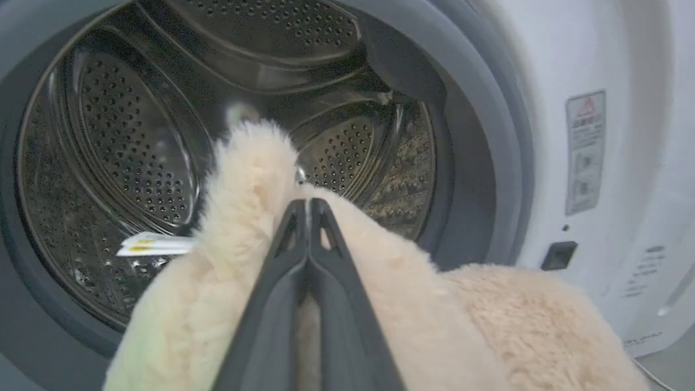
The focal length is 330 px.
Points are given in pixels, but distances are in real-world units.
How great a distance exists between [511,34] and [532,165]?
7.6 centimetres

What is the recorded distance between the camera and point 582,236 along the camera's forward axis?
24.0 cm

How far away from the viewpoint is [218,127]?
0.49 metres

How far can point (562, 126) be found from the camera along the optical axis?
192 mm

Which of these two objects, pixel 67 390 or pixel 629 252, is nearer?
pixel 67 390

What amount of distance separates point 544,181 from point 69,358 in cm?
33.0

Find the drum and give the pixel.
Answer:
(112, 145)

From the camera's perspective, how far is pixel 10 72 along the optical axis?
0.10m

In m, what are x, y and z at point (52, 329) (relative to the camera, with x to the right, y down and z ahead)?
(-0.200, 0.092, 0.197)

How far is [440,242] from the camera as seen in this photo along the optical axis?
266 mm

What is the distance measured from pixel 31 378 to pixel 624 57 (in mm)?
373

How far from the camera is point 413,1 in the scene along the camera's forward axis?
0.440 feet

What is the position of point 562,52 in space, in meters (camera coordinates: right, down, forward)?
(0.109, -0.073, 0.170)

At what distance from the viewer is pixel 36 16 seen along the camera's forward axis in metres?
0.10

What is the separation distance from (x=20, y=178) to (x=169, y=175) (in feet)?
1.07

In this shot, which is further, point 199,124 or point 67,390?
point 199,124

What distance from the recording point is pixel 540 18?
0.16 meters

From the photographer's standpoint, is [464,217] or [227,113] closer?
[464,217]
